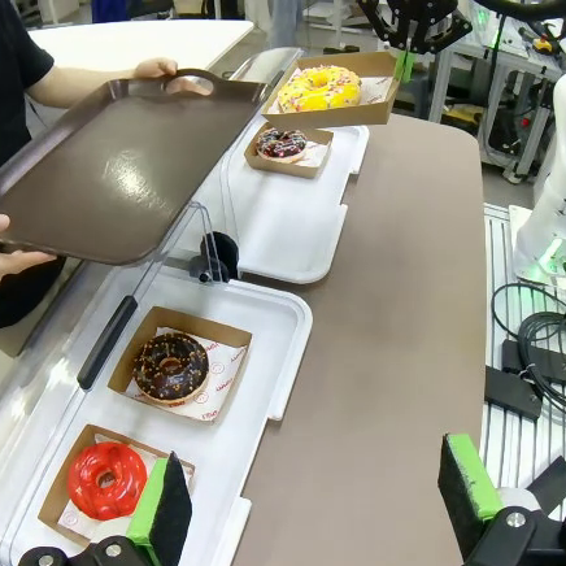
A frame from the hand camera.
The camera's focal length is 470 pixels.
Suppose scene points in front of the lens get negative z values. Which object's z is the maximum of the two, the dark donut at (275, 143) or the chocolate donut at (172, 364)? -> The chocolate donut
In a mirror-image copy of this photo, is the red donut at (108, 474) to the right or left of the dark donut at (275, 143)? -> Right
With pixel columns counted from the left edge, is the centre column minus the red donut at (108, 474)'s column negative or positive? -> Positive
Suppose the image is mirrored top-to-bottom; is the chocolate donut at (172, 364) then positioned higher in it than the red donut at (108, 474)? -> No
If the two were slid sideways, each keeping its distance from the camera, until they overlapped in the picture, which of the dark donut at (275, 143) or the red donut at (108, 474) would be on top? -> The red donut
